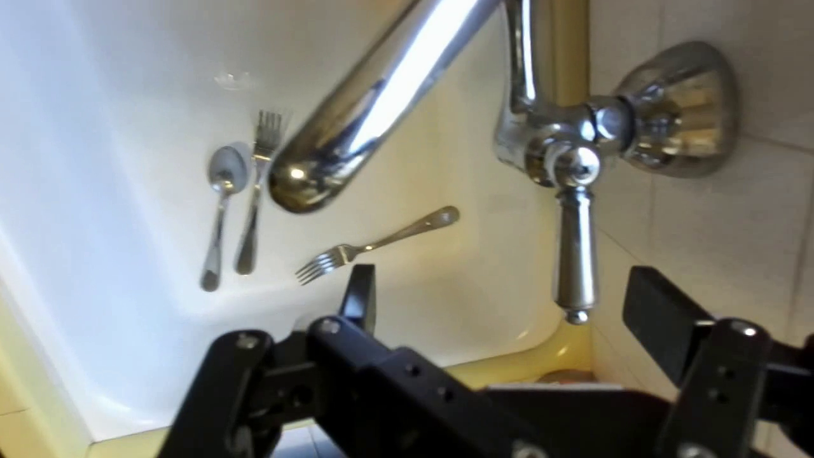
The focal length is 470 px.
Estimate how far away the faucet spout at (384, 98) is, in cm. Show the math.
Physical size ≈ 2.4 cm
Opposite edges: (351, 70), (404, 115)
Size in the image = √((404 - 351)² + (115 - 70)²) = 70 px
Distance from the camera = focal length × physical size / size in the image = 470 × 2.4 / 70 = 16.1 cm
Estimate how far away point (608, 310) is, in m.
0.404
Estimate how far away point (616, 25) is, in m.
0.309
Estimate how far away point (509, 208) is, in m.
0.524
